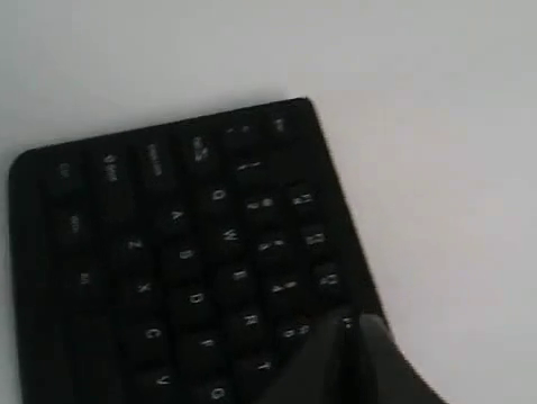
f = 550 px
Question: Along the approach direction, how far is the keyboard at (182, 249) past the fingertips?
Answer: Approx. 0.112 m.

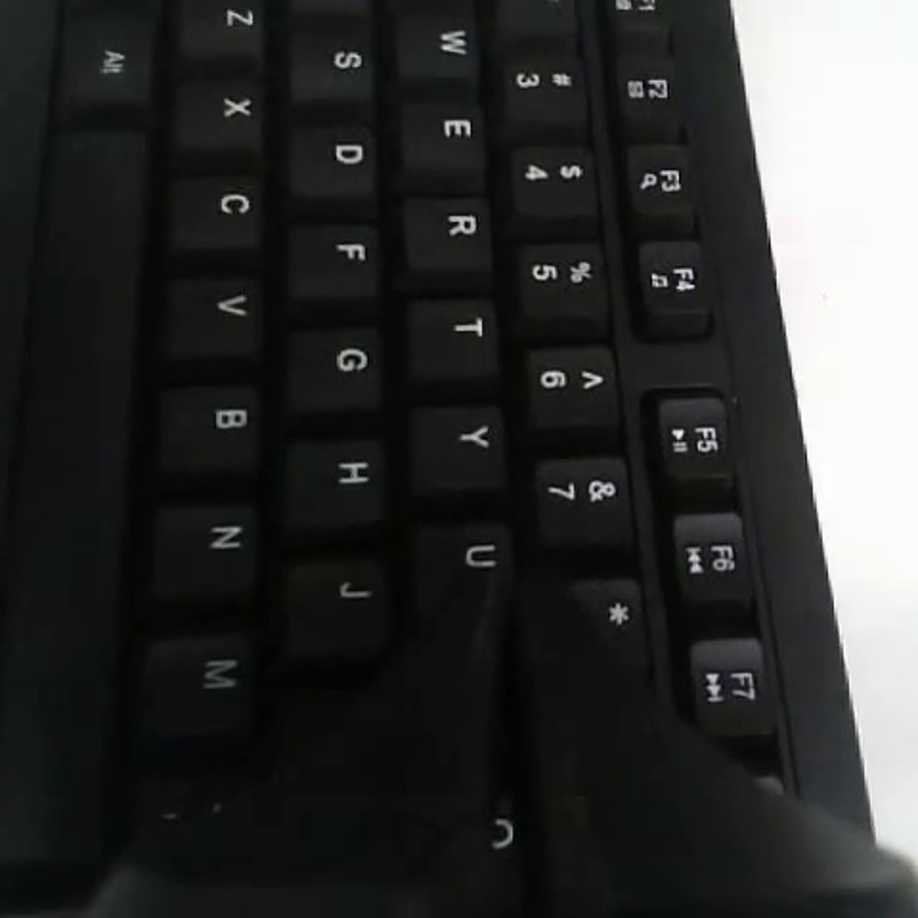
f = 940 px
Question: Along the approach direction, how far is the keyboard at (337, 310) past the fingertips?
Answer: Approx. 0.049 m.

